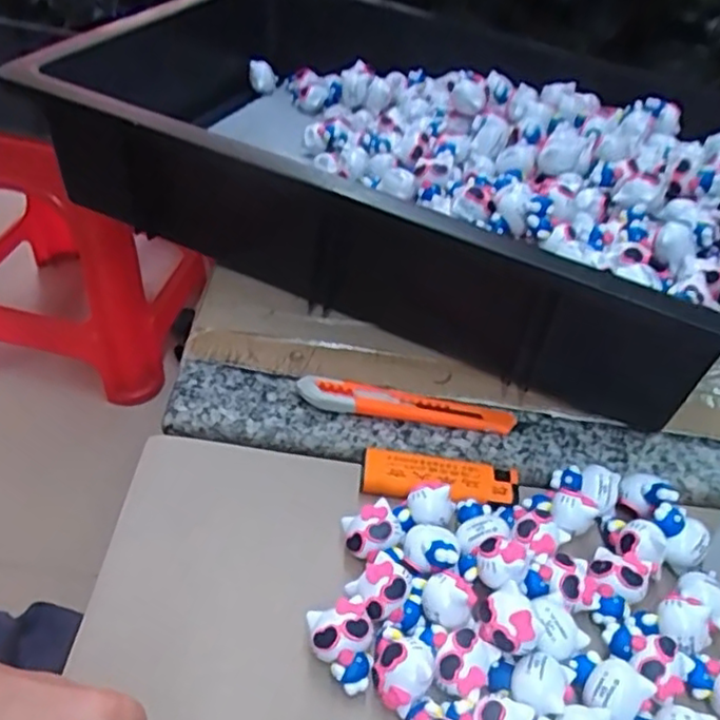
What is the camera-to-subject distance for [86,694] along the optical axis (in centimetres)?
20.6

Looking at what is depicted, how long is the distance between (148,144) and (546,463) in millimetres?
282

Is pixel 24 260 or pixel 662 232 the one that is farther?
pixel 24 260

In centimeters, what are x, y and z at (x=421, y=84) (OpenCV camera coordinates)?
(5.1, -22.9, 58.8)

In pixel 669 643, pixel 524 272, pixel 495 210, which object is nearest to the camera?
pixel 669 643

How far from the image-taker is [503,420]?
387mm

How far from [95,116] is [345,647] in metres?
0.313

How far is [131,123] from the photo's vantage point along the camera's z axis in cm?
38.8

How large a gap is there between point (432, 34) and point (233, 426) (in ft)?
1.344

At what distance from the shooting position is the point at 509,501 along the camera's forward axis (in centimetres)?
35.3

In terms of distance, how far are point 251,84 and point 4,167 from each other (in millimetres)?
626

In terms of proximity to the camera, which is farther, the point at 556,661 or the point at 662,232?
the point at 662,232

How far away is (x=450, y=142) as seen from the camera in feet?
1.582

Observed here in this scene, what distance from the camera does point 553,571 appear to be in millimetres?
314

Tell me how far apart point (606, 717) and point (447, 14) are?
560 millimetres

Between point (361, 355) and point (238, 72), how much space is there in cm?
34.7

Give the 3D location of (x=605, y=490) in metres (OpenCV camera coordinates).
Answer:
(0.123, 0.066, 0.349)

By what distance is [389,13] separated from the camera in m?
0.612

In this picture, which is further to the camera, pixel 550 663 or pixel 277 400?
pixel 277 400

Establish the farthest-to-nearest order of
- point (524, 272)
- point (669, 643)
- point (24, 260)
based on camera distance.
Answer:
point (24, 260) → point (524, 272) → point (669, 643)

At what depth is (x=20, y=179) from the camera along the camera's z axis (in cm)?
107.4

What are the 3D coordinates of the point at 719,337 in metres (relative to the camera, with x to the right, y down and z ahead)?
(0.161, -0.010, 0.315)

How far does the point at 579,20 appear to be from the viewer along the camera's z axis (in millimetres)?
624
